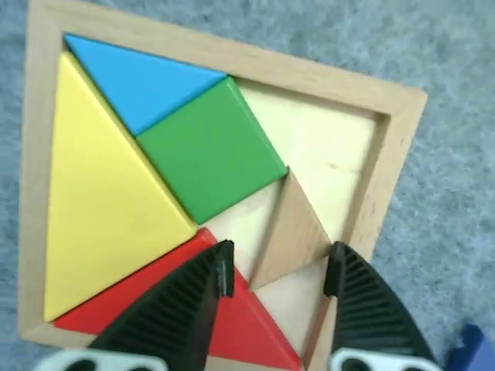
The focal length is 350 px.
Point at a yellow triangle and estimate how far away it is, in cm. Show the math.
Pixel: (116, 218)
Edges: (50, 185), (169, 192)
Span in pixels = sqrt((169 - 50)^2 + (192 - 185)^2) = 119 px
Actual span: about 4.5 cm
Distance from the camera = focal length * actual span / span in pixels = 350 * 4.5 / 119 = 13.2 cm
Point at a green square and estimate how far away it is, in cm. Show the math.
Pixel: (212, 152)
Edges: (182, 106), (243, 199)
Span in pixels = sqrt((243 - 182)^2 + (199 - 106)^2) = 111 px
Actual span: about 4.0 cm
Distance from the camera = focal length * actual span / span in pixels = 350 * 4.0 / 111 = 12.6 cm
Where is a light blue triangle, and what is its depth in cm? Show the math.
Pixel: (145, 86)
Edges: (127, 126), (145, 54)
Span in pixels = sqrt((145 - 127)^2 + (126 - 54)^2) = 74 px
Actual span: about 2.6 cm
Distance from the camera = focal length * actual span / span in pixels = 350 * 2.6 / 74 = 12.3 cm
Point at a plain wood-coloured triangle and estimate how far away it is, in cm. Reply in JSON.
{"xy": [296, 241], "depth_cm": 13.9}
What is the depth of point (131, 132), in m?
0.129
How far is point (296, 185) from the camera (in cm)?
13.3
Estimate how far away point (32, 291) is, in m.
0.145
